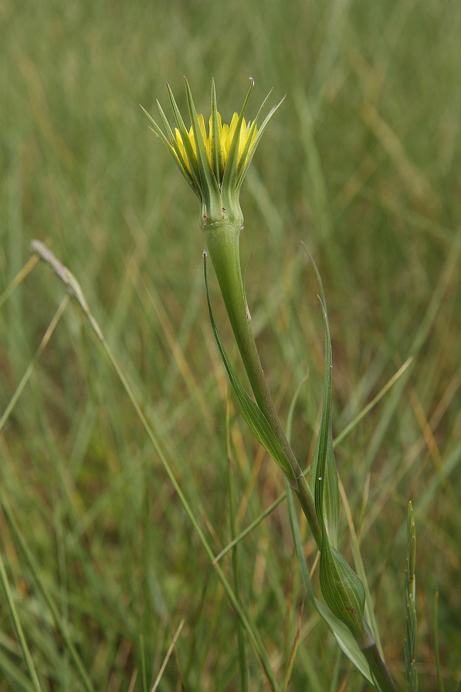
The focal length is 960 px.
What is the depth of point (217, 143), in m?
0.270
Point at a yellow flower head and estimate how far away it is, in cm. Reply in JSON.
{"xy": [213, 153], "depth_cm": 27.1}
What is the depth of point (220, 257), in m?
0.274
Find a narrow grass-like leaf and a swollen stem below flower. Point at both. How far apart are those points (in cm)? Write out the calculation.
Narrow grass-like leaf: pixel (331, 560), depth: about 29.8 cm
Swollen stem below flower: pixel (247, 349), depth: about 27.9 cm
Difference in the image plane: about 7.0 cm
Depth difference = 29.8 - 27.9 = 1.9 cm
Straight-line distance = sqrt(difference in the image plane^2 + depth difference^2) = sqrt(7.0^2 + 1.9^2) = 7.3 cm
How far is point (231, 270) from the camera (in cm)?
27.4
